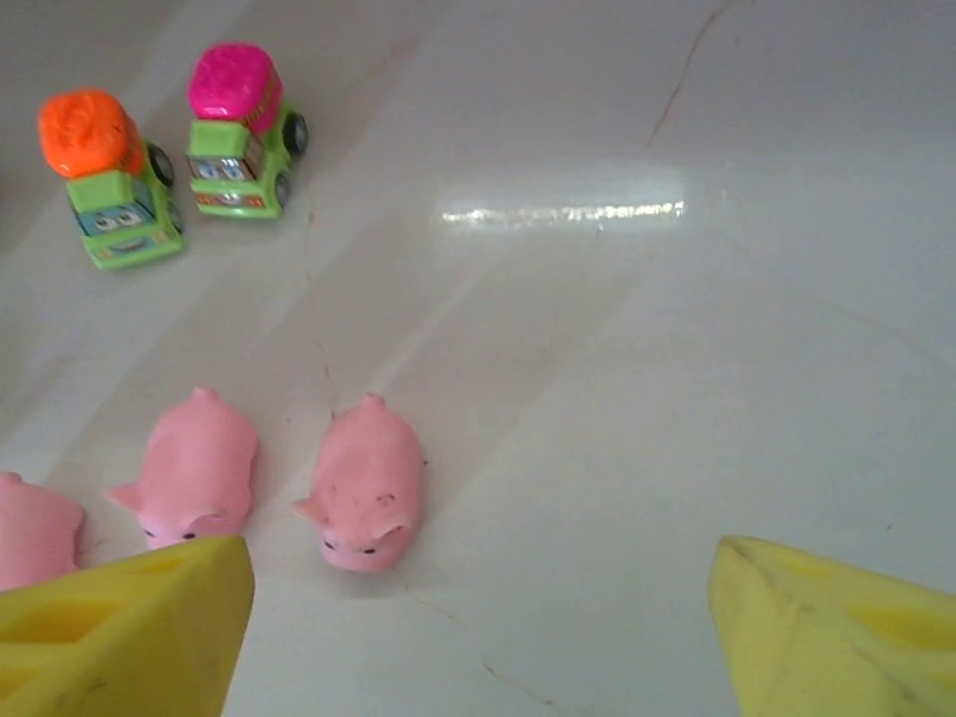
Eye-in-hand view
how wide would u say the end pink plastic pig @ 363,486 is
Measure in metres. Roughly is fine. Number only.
0.03
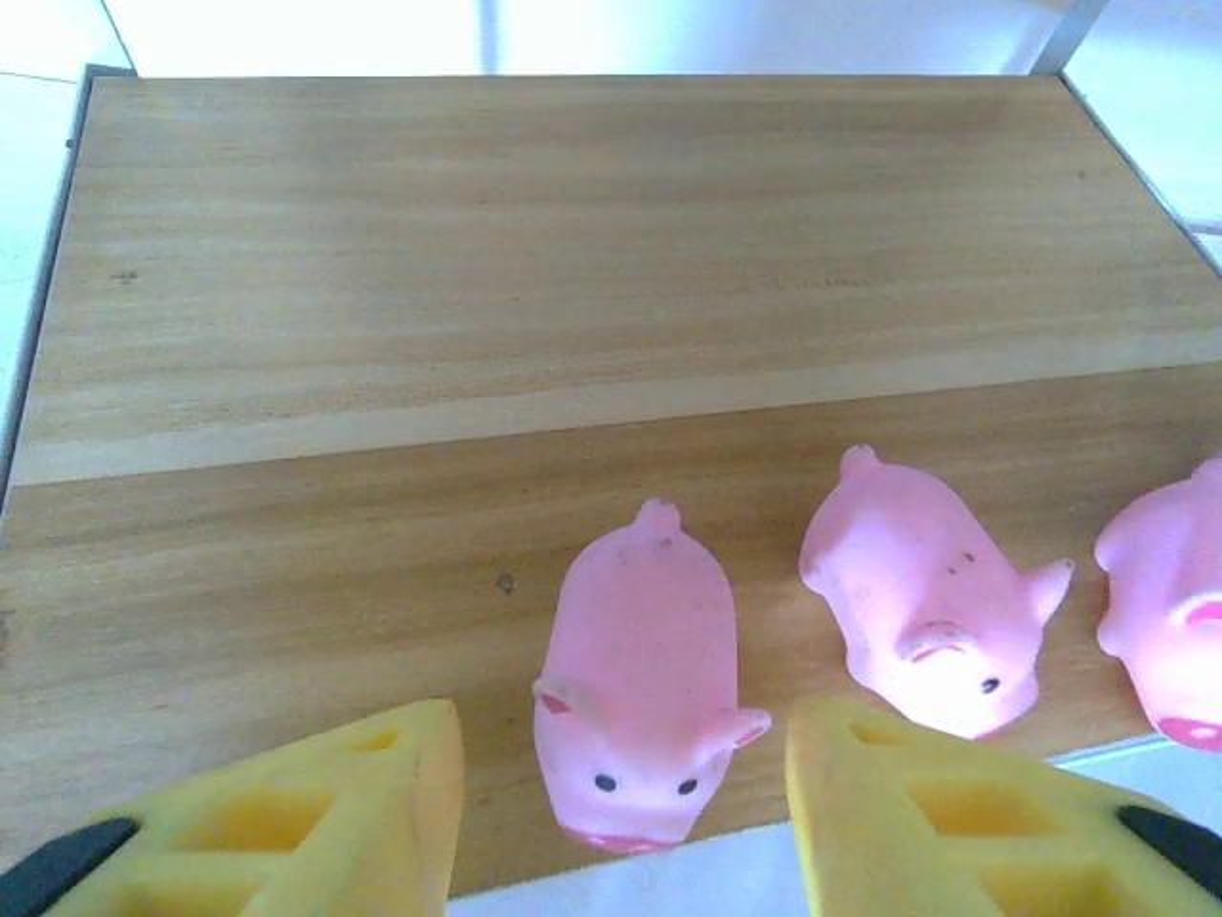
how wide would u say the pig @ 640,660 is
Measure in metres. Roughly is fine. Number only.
0.03
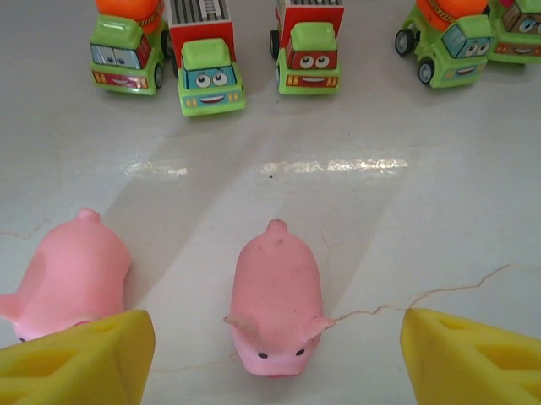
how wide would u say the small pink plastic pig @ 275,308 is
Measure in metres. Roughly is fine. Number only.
0.03
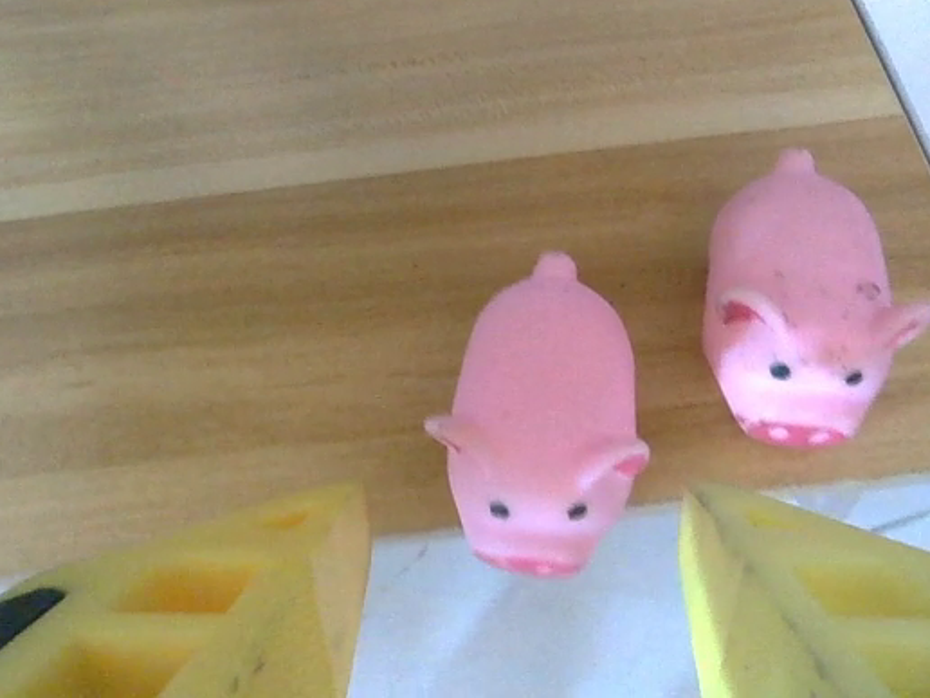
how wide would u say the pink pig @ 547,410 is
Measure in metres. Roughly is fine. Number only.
0.03
